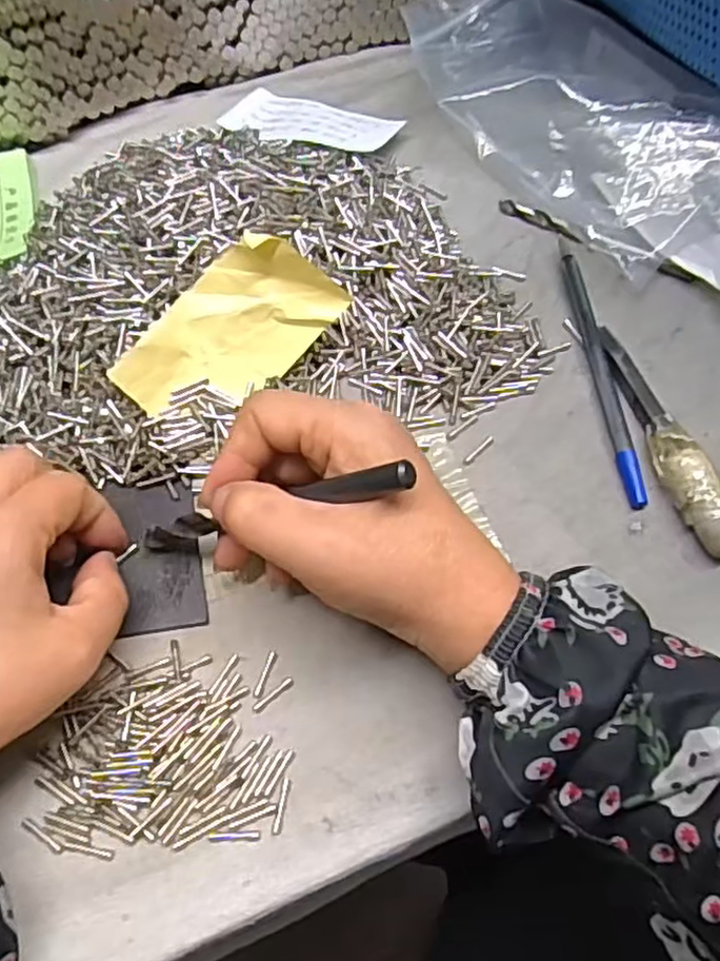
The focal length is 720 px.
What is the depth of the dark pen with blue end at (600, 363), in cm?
32.2
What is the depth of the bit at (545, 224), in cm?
36.2
